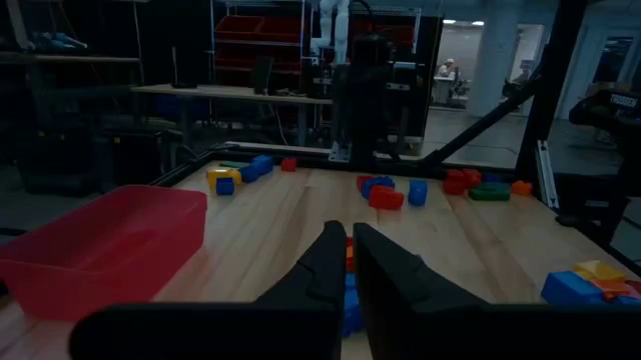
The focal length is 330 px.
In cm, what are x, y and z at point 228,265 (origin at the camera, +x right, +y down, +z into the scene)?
(-11.6, 10.2, 40.1)

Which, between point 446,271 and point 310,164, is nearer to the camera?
point 446,271

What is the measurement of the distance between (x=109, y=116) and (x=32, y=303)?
348.8cm

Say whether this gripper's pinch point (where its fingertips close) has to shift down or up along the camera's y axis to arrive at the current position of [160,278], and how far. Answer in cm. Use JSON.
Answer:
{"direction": "down", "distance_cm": 8.4}

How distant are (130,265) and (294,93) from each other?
119.41 inches

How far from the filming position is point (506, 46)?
160.67 inches

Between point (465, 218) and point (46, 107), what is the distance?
3.559m

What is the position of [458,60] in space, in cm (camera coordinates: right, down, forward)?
(175.4, -159.3, 417.8)

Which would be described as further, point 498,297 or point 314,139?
point 314,139

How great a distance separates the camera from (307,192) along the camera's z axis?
634 mm

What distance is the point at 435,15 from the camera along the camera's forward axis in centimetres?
342.2

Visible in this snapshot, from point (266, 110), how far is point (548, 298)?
11.088 ft

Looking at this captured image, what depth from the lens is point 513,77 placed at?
4193mm

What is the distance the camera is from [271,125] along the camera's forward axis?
11.567ft

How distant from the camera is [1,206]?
228.8cm

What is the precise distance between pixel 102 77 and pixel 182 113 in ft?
3.243

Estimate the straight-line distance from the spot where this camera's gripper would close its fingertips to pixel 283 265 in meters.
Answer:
0.314

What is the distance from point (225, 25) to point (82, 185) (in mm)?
2174

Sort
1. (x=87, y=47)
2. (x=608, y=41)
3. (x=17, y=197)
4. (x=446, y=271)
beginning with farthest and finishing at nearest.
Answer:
1. (x=608, y=41)
2. (x=87, y=47)
3. (x=17, y=197)
4. (x=446, y=271)

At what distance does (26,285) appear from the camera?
28.3 centimetres

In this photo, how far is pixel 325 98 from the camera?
2.849 metres

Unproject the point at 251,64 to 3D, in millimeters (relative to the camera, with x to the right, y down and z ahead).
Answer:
(-780, -1307, 3554)

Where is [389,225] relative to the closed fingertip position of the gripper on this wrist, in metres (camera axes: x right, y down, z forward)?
(0.096, 0.049, 0.410)

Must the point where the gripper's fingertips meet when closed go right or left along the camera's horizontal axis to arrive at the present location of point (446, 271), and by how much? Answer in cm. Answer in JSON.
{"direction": "right", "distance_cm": 14.7}

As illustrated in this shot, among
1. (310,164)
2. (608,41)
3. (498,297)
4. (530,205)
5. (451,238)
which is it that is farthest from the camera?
(608,41)

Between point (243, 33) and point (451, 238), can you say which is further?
point (243, 33)

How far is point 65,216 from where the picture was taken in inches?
14.12
